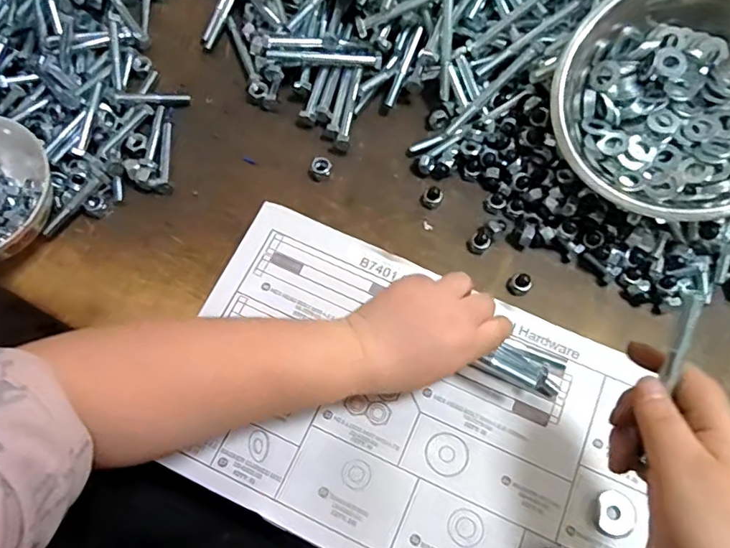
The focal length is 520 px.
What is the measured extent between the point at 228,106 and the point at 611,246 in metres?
0.369

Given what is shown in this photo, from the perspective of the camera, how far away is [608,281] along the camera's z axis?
0.435 meters

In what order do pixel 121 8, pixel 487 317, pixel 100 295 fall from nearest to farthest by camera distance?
pixel 487 317 < pixel 100 295 < pixel 121 8

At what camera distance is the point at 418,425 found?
1.250 ft

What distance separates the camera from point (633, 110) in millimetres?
439

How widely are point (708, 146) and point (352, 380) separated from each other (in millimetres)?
329

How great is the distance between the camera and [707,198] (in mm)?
401

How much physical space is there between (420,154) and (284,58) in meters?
0.156

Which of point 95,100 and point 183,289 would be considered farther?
point 95,100

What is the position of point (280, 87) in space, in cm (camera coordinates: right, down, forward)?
(-8.3, -17.8, 51.5)

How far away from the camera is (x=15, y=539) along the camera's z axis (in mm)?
203

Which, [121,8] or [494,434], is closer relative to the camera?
[494,434]

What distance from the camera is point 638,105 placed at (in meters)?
0.436

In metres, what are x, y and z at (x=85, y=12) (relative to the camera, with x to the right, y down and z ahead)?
(-0.276, -0.255, 0.525)

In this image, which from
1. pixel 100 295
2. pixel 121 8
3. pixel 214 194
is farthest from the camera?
pixel 121 8

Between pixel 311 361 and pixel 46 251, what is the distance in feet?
0.913

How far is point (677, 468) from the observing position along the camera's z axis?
0.250 metres

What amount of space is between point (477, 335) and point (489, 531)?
13.7 cm

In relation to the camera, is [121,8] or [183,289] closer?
[183,289]

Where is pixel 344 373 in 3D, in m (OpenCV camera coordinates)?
(-0.013, 0.064, 0.325)

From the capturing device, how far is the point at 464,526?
1.159 feet

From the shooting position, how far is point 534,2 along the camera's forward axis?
18.80 inches

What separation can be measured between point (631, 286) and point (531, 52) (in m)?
0.219
